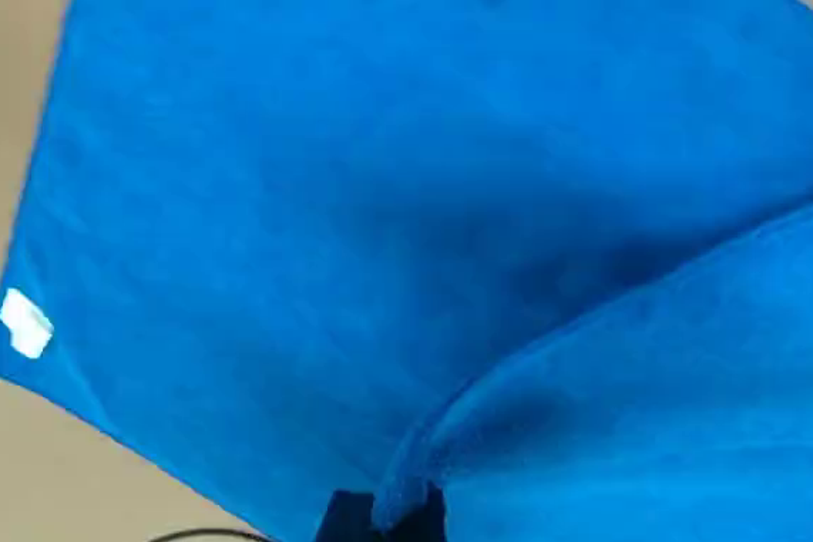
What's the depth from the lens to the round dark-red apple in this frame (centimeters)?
I can't spot any round dark-red apple.
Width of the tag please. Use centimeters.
approximately 3.1 cm
